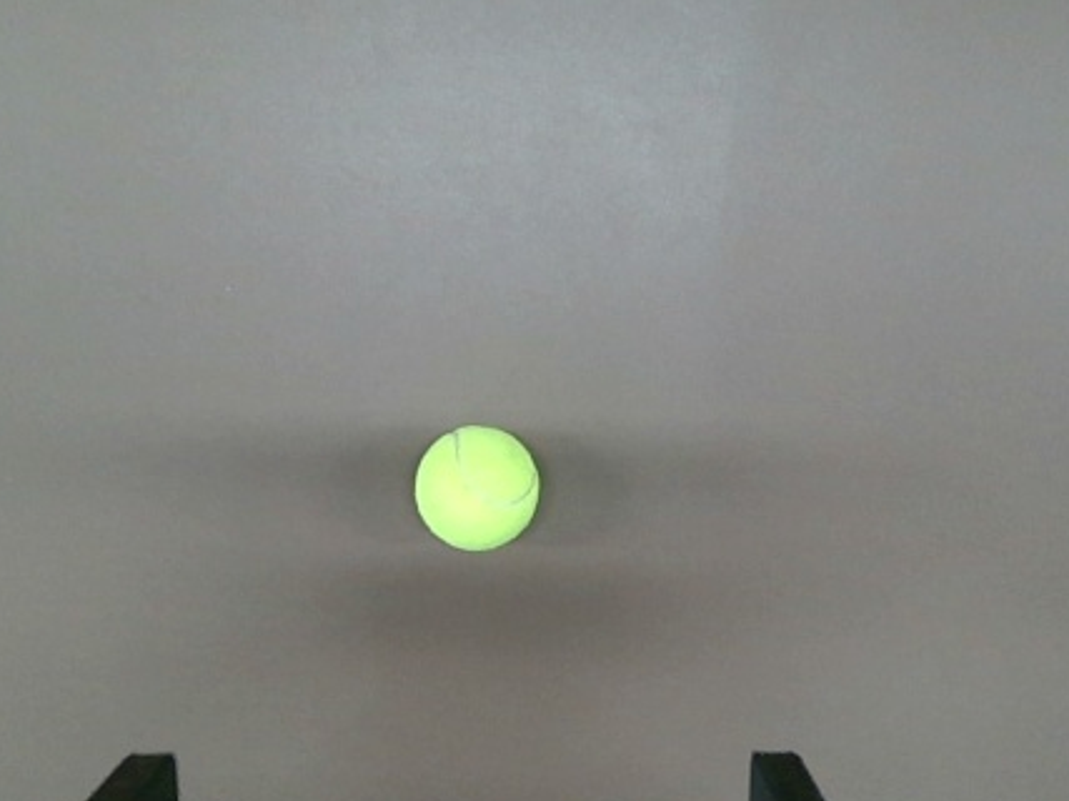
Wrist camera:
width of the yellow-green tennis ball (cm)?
6.0
